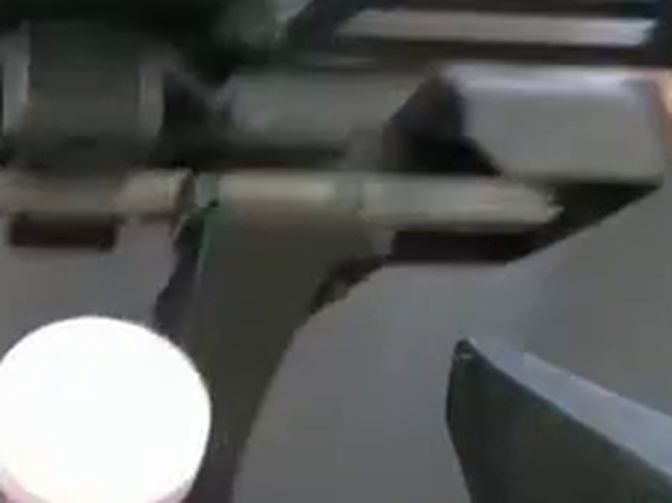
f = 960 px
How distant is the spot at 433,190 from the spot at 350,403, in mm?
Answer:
Approx. 260 mm.
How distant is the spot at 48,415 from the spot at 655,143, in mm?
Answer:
Approx. 107 mm.
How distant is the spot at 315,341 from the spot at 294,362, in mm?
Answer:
Approx. 16 mm.
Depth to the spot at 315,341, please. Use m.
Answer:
Approx. 0.430 m.
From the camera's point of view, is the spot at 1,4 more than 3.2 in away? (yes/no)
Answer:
Yes.
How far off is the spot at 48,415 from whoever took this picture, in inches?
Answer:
Approx. 4.0 in.
